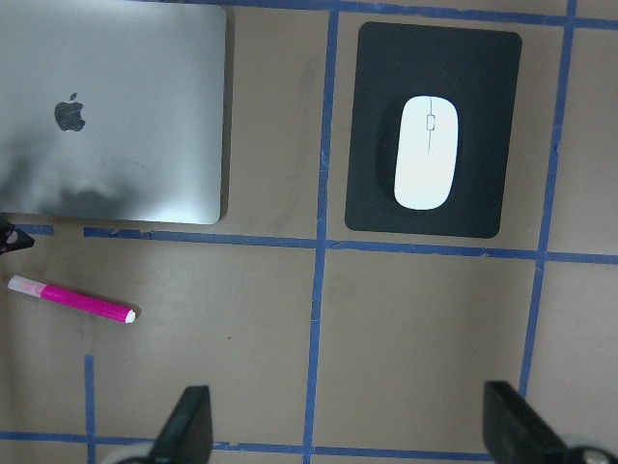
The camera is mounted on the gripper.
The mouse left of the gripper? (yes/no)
no
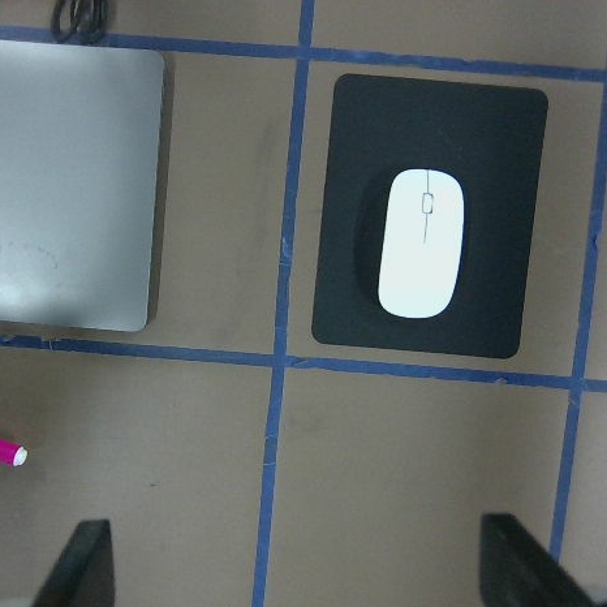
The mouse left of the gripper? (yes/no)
no
